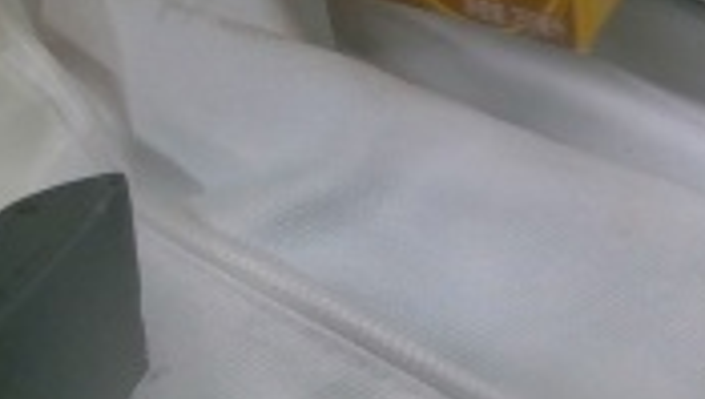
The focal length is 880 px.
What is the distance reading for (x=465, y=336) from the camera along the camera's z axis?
0.413 ft

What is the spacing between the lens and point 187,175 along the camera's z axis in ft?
0.51

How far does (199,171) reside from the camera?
0.15 metres

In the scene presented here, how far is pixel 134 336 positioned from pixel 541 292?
6.1 centimetres

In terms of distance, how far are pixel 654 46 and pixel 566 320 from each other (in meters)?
0.11

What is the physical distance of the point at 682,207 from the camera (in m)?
0.14

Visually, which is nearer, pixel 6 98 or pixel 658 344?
pixel 658 344

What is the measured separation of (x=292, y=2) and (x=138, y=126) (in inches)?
1.55

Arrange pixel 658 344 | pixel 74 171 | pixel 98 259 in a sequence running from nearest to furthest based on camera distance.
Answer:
pixel 98 259 < pixel 658 344 < pixel 74 171

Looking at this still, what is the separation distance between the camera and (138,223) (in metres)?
0.14

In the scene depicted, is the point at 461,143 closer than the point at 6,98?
Yes

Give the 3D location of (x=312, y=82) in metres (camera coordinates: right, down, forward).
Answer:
(-0.006, -0.020, 0.150)

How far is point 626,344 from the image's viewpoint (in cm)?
12.6

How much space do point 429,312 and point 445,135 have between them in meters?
0.03

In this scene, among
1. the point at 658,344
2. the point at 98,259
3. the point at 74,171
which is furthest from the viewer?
the point at 74,171

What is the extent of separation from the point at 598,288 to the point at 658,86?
89 millimetres

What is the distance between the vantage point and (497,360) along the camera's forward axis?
0.12 metres

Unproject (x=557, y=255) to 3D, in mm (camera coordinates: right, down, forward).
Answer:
(31, 9, 130)

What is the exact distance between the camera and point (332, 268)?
0.13m

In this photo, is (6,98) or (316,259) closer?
(316,259)

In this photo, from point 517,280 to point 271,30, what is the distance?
0.226ft

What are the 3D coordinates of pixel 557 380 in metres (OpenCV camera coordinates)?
(0.030, 0.026, 0.124)

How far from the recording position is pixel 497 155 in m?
0.14
